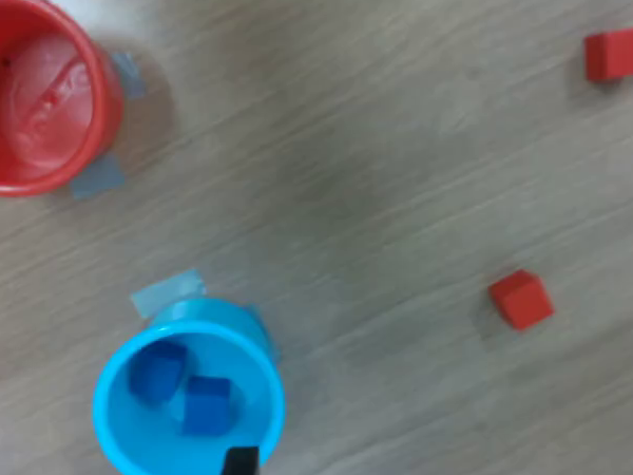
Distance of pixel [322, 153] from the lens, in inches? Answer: 15.4 inches
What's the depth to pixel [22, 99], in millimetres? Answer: 367 millimetres
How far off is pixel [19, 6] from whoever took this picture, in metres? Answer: 0.298 metres
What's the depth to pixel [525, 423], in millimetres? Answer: 440 millimetres
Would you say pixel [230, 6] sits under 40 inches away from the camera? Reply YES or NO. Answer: YES
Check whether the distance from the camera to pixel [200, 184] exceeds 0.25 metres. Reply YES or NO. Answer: YES
